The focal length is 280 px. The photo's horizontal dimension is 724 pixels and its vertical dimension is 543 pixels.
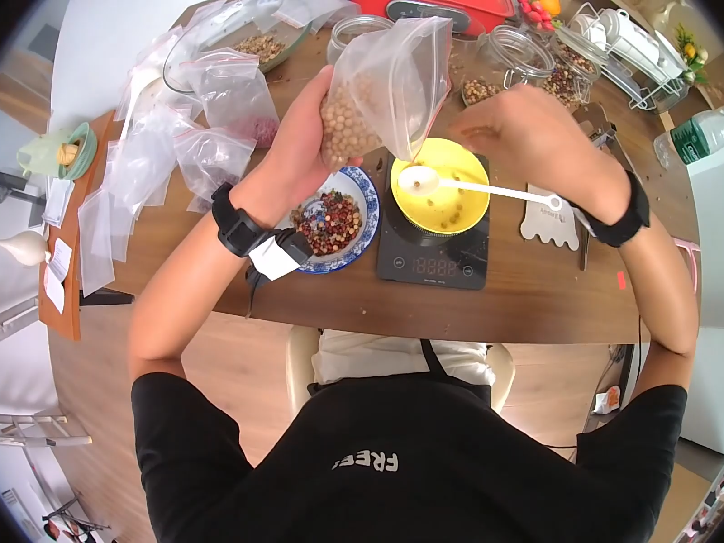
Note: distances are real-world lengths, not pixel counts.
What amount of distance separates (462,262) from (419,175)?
123 millimetres

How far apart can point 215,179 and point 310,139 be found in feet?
0.513

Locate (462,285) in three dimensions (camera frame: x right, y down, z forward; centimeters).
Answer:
(12.9, 1.8, 34.3)

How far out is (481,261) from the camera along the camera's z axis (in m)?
0.337

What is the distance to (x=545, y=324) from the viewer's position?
348 millimetres

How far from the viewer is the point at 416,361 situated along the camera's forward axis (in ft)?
1.464

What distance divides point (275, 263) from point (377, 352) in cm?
27.7

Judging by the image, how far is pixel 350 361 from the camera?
0.461 m

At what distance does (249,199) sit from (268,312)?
193 mm

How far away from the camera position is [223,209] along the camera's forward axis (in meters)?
0.217

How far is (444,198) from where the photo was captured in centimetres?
33.9

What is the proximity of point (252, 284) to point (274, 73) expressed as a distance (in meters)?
0.364

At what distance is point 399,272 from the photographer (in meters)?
0.342

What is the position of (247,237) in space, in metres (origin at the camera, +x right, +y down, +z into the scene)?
(-0.100, -0.030, 0.226)

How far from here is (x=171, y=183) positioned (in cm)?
35.3

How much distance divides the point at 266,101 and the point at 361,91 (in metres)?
0.189

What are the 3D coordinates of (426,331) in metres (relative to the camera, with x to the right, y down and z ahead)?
(0.085, 0.079, 0.355)

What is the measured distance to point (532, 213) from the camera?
1.159ft
